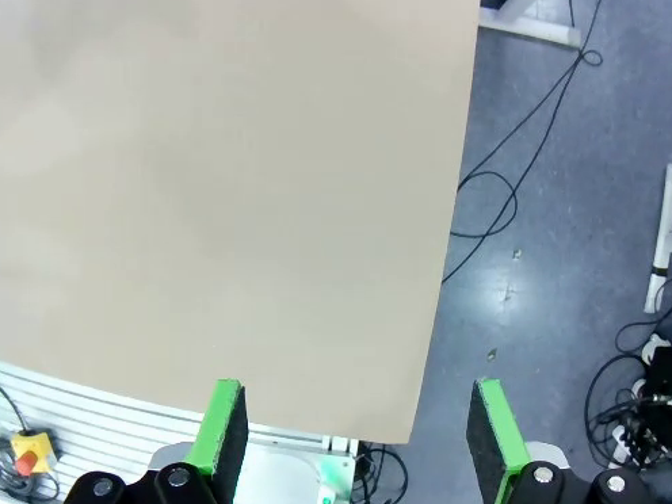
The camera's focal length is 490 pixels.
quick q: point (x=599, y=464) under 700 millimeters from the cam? No.
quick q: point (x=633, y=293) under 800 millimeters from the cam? No.
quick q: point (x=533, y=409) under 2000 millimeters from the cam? Yes.
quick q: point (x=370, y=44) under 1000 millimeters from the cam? Yes.
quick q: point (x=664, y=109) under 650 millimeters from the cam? No.
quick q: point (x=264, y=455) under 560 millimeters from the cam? No.
